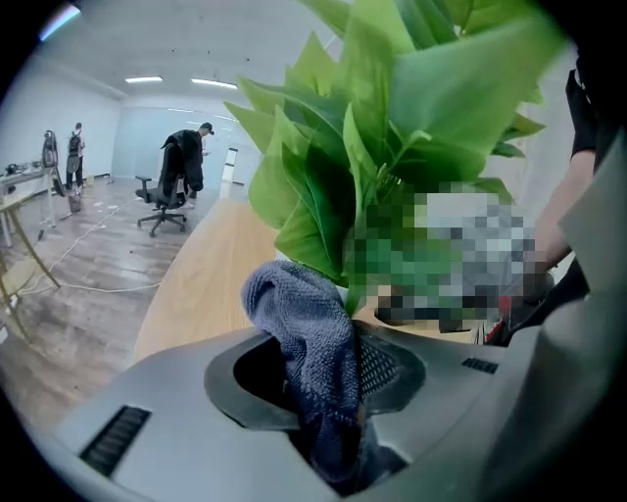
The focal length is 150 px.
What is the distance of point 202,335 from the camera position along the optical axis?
12.3 cm
